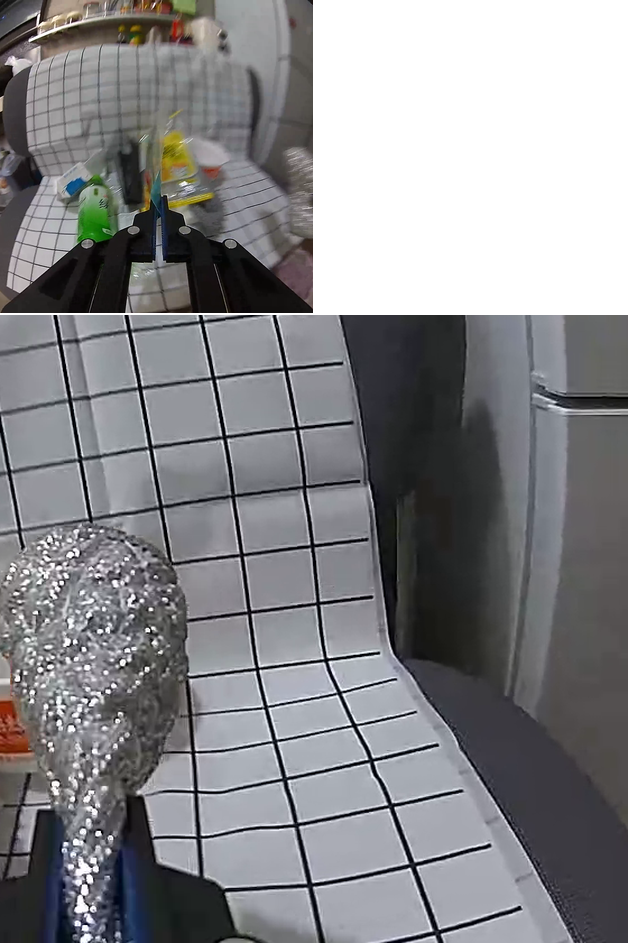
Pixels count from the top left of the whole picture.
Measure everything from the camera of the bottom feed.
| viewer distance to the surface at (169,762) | 37 centimetres. |
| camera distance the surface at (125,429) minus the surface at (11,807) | 8 centimetres. |
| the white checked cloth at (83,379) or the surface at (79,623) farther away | The white checked cloth at (83,379). |
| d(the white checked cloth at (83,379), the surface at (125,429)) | 4 centimetres. |
